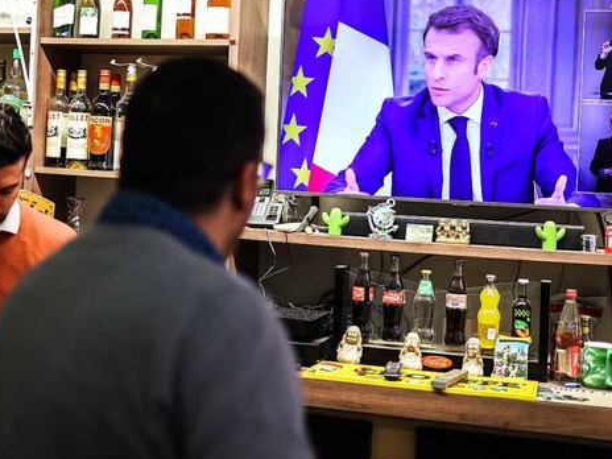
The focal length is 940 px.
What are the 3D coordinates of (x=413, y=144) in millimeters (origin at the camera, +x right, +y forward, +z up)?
(368, 3234, 292)

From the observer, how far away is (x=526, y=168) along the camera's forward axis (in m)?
3.15

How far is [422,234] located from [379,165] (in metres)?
0.31

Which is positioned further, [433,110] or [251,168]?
[433,110]

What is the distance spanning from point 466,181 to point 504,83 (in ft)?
1.14

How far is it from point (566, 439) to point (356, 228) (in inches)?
38.5

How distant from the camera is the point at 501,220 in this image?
10.8 feet

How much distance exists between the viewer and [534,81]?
10.3ft

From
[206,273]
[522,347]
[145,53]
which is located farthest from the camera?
[145,53]

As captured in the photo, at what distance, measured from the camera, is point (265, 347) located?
0.82 metres

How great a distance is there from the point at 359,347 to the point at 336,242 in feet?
1.17

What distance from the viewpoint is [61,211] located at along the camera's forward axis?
3.61 m

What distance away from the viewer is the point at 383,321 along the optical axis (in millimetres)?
3217

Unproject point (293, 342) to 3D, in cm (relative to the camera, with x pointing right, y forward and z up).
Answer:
(-4, 309, -37)

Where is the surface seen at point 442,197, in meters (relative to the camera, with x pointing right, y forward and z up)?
(0.46, 3.21, 0.11)

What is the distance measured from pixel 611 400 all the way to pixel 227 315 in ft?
7.26

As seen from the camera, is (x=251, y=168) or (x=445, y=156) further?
(x=445, y=156)

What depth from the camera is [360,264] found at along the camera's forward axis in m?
3.30

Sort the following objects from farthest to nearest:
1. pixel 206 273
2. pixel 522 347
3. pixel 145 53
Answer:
pixel 145 53
pixel 522 347
pixel 206 273

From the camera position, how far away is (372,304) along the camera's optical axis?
323 centimetres

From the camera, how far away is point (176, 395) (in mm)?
813

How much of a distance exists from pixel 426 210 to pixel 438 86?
1.50ft

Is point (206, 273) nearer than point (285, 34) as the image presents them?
Yes
